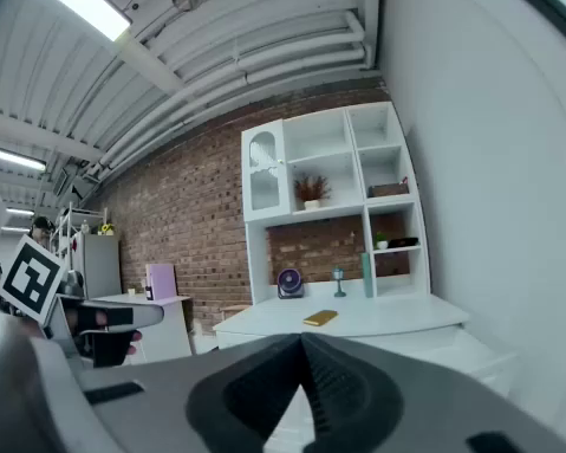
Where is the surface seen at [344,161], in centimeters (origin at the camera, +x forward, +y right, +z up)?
(104.8, 37.8, 41.3)

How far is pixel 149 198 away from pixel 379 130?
254.3 cm

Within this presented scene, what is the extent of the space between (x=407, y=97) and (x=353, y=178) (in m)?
0.771

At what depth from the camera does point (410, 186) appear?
2.683 ft

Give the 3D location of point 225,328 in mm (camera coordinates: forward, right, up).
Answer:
(674, -253, -425)

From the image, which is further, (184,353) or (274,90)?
(274,90)

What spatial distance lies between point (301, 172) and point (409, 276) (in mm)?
968

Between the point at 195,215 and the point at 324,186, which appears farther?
the point at 195,215

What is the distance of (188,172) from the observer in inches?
70.17

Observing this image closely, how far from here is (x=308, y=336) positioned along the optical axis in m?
0.091

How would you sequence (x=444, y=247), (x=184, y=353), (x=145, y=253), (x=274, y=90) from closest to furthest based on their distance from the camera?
(x=444, y=247), (x=184, y=353), (x=274, y=90), (x=145, y=253)

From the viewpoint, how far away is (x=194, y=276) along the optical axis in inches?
61.88

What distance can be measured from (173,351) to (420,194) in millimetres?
2411

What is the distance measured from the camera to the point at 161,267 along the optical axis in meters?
1.541

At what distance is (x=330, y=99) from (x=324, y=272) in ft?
4.841

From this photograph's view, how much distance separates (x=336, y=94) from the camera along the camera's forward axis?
137.5cm

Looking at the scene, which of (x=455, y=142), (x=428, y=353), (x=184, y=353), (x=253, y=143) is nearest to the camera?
(x=428, y=353)

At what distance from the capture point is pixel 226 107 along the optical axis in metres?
1.700

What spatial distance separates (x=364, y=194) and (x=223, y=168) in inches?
50.47

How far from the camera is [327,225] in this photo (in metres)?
1.238

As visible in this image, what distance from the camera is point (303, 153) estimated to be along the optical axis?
1.276 m

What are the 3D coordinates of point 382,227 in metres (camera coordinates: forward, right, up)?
(1.084, 0.663, -0.001)

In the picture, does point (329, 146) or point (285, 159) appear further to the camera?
point (329, 146)
